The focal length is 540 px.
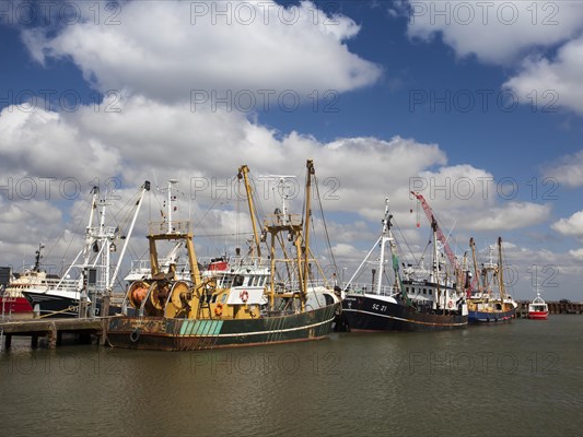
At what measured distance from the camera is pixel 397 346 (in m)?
42.6

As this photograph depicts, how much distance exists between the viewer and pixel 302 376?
90.5 feet

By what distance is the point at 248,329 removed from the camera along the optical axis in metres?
37.2

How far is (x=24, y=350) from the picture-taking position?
34.8 meters

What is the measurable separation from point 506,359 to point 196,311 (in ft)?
69.6

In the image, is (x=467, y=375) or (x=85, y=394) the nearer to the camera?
(x=85, y=394)

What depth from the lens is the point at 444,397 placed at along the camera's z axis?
2395cm

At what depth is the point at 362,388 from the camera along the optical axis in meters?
25.3

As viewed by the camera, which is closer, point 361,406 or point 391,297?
point 361,406

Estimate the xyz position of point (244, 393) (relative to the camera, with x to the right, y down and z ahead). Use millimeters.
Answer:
(-2012, 7523, 23270)

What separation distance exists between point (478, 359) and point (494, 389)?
1108 centimetres

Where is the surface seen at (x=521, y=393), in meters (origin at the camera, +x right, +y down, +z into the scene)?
(10.64, 8.14, 25.05)

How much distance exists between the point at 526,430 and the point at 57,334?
3155cm

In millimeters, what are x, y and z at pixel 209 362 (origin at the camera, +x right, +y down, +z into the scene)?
(-4647, 8163, 30831)

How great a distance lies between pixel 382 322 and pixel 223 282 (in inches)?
703

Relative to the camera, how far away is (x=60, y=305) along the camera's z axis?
168 feet

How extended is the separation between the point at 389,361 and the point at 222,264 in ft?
59.7

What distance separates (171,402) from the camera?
21363 mm

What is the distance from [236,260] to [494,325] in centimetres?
5030

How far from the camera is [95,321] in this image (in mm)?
36865

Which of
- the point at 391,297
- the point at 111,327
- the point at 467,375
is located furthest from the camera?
the point at 391,297

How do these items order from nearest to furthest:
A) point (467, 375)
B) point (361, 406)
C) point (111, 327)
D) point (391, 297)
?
1. point (361, 406)
2. point (467, 375)
3. point (111, 327)
4. point (391, 297)

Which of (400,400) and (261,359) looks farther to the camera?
(261,359)
